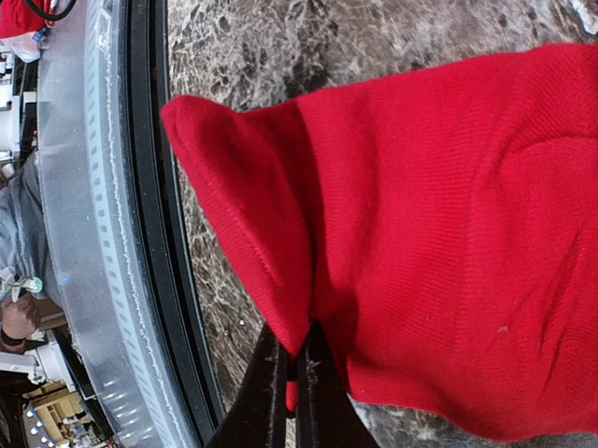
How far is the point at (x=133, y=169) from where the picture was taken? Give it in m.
0.157 m

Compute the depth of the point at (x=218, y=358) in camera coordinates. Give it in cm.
13.2 cm

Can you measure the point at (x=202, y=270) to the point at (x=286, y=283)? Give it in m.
0.067 m

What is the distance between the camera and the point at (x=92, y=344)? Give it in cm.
34.7 cm

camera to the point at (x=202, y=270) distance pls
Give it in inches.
4.9 in

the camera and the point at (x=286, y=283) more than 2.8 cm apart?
Yes

